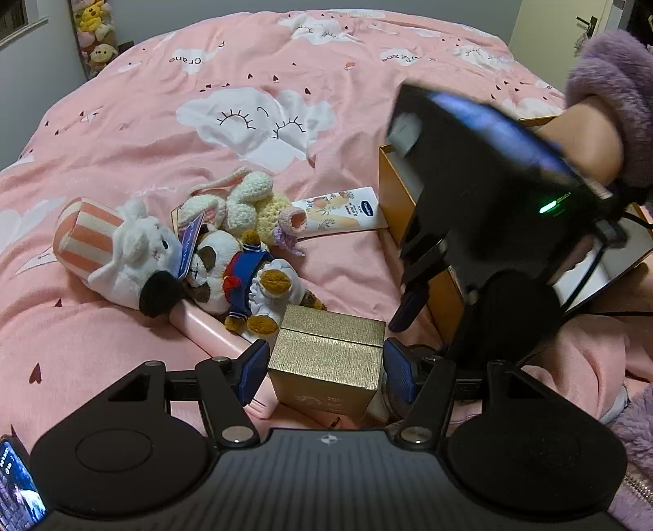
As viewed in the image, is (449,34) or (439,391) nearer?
(439,391)

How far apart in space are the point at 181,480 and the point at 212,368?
0.176 ft

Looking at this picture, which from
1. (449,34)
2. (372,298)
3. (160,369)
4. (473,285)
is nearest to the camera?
(160,369)

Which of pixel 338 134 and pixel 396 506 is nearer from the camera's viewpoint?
pixel 396 506

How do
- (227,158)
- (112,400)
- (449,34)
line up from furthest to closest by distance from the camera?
(449,34) → (227,158) → (112,400)

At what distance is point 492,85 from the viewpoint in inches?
18.66

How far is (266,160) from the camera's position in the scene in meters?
0.394

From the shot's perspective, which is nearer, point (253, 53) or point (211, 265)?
point (211, 265)

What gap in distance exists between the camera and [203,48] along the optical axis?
1.815 feet

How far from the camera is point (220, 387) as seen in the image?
8.2 centimetres

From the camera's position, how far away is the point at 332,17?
2.332ft

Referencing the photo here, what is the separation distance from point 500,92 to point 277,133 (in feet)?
1.516

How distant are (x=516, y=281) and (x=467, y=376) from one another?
0.053m

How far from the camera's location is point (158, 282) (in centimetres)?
19.6

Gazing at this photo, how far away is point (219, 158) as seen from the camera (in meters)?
0.352

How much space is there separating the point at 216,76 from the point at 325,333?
60.2cm

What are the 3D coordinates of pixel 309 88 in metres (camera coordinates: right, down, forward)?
(-0.030, -0.307, 0.437)

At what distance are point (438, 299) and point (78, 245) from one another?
293mm

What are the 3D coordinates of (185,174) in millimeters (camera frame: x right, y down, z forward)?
(-170, -119, 324)

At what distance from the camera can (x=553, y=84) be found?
59.82 inches

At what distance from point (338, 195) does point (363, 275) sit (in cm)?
10.1

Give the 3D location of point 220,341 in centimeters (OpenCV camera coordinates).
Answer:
(-8.6, 5.3, 22.7)

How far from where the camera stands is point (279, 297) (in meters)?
0.213
